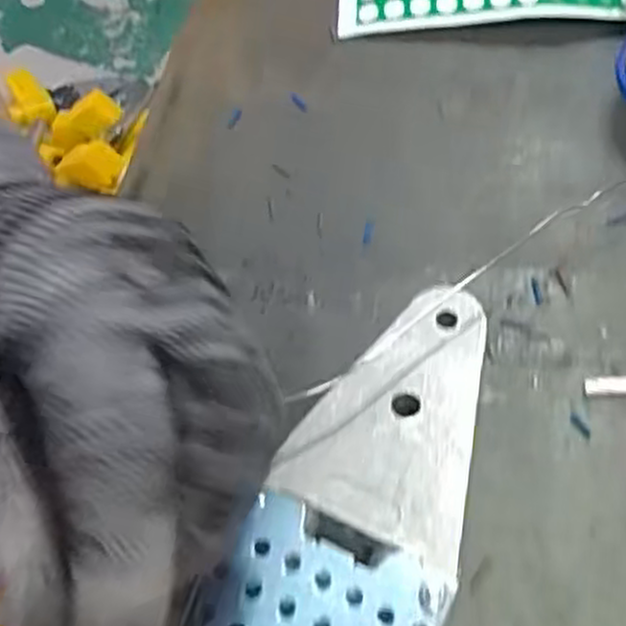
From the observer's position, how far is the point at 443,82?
0.337m

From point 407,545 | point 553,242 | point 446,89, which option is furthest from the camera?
point 446,89

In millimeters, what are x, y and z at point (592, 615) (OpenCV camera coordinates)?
(87, 90, 254)

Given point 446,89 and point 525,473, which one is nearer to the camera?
point 525,473

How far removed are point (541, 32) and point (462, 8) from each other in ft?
0.132

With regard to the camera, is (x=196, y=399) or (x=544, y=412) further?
(x=544, y=412)

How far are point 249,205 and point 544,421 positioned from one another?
0.478ft

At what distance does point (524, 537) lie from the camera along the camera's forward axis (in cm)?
26.3

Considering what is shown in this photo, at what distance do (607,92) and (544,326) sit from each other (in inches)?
4.74

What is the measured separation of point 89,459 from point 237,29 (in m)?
0.275

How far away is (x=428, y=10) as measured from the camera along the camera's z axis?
1.145 ft

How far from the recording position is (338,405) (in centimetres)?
26.9

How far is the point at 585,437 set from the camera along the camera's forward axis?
27.3 centimetres

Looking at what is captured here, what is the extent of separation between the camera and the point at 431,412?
0.265m

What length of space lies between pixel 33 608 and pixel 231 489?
1.58 inches

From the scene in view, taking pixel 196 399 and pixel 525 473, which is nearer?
pixel 196 399

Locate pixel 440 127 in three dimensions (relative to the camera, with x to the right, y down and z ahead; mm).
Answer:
(58, -83, 331)

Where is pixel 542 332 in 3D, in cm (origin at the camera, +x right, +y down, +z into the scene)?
(8.7, 0.6, 28.9)

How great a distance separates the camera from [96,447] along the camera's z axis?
0.151 meters

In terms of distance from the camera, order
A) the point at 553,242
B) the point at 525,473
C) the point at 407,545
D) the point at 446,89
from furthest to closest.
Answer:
the point at 446,89 → the point at 553,242 → the point at 525,473 → the point at 407,545

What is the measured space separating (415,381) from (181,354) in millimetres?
118

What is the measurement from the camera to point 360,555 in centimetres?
24.2

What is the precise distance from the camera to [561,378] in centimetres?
28.1
